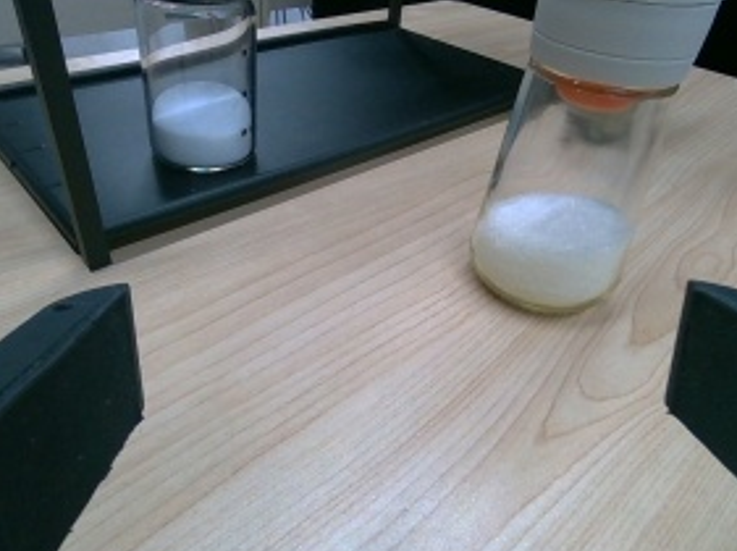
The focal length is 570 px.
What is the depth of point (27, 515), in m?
0.063
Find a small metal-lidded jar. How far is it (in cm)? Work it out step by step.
Pixel: (198, 74)
Edges: (142, 64), (253, 64)
Size in the image = 253 - 142 = 111 px
True size ~ 5.7 cm
Depth = focal length * true size / size in the image = 570 * 5.7 / 111 = 29.3 cm
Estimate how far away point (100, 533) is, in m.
0.155
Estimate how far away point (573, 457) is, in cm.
19.0
